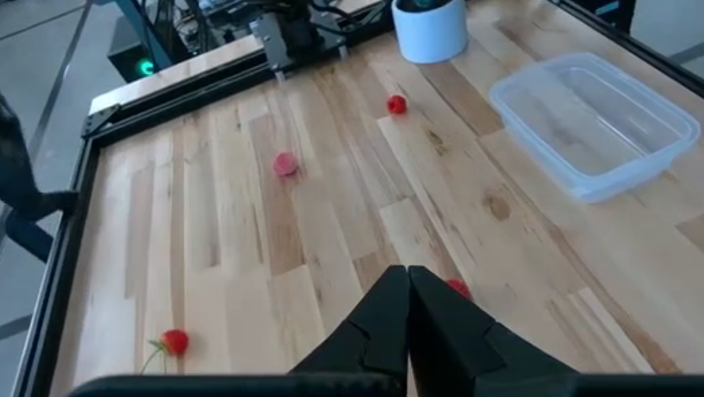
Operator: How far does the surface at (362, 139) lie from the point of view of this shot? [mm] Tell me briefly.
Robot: 548 mm or so.
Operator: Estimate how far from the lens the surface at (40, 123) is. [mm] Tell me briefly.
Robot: Its depth is about 2788 mm.
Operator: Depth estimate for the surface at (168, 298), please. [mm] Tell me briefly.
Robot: 464 mm or so.
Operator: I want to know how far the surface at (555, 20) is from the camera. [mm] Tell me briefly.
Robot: It's about 608 mm away.
